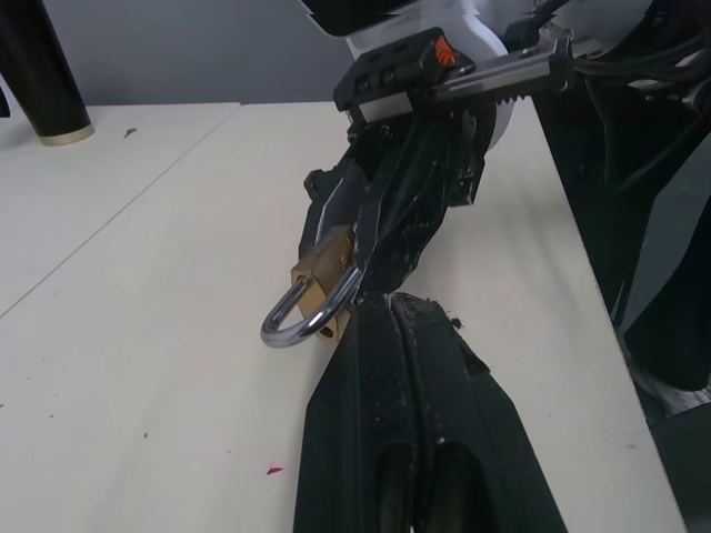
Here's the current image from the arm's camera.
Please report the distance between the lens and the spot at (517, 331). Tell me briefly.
The camera is 0.244 m from the spot at (517, 331).
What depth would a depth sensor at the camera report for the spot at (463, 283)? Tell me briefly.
Somewhere near 0.278 m.
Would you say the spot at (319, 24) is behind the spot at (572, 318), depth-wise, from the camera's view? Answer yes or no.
no
